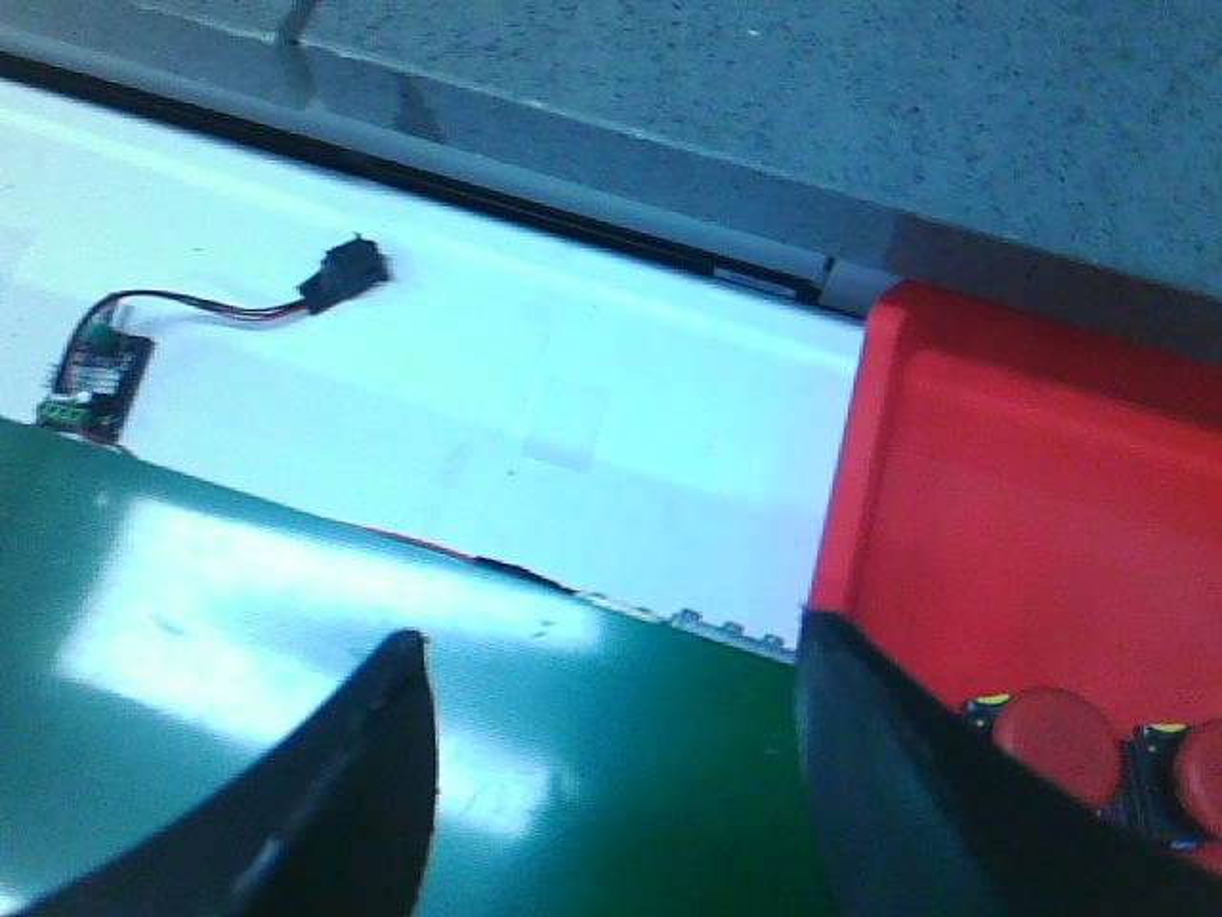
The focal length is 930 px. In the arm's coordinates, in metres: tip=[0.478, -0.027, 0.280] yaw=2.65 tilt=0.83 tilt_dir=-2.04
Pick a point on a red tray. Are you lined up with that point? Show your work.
Red tray: at (1024, 533)
Going straight down, the gripper lands at: (641, 821)
Offset right in the image: about 0.161 m
Offset up in the image: about 0.110 m
Image right, in the arm's axes = (cos(yaw), sin(yaw)) = (cos(2.65), sin(2.65)) = (-0.882, 0.472)
Image up, in the arm's axes = (-sin(yaw), cos(yaw)) = (-0.472, -0.882)
Move = offset right * image right + offset up * image up = 0.161 * (-0.882, 0.472) + 0.110 * (-0.472, -0.882) = (-0.194, -0.021) m
Goal = tip + move = (0.478, -0.027) + (-0.194, -0.021) = (0.284, -0.048) m
Length of the move = sqrt((-0.194)^2 + (-0.021)^2) = 0.195 m
Lined up (within 0.02 m)? 0.195 >= 0.02, so no
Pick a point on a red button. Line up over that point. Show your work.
Red button: at (1051, 726)
Going straight down, the gripper lands at: (641, 821)
Offset right in the image: about 0.127 m
Offset up in the image: about 0.024 m
Image right, in the arm's axes = (cos(yaw), sin(yaw)) = (cos(2.65), sin(2.65)) = (-0.882, 0.472)
Image up, in the arm's axes = (-sin(yaw), cos(yaw)) = (-0.472, -0.882)
Move = offset right * image right + offset up * image up = 0.127 * (-0.882, 0.472) + 0.024 * (-0.472, -0.882) = (-0.123, 0.039) m
Goal = tip + move = (0.478, -0.027) + (-0.123, 0.039) = (0.355, 0.012) m
Length of the move = sqrt((-0.123)^2 + 0.039^2) = 0.129 m
Lined up to begin with (within 0.02 m)? 0.129 >= 0.02, so no
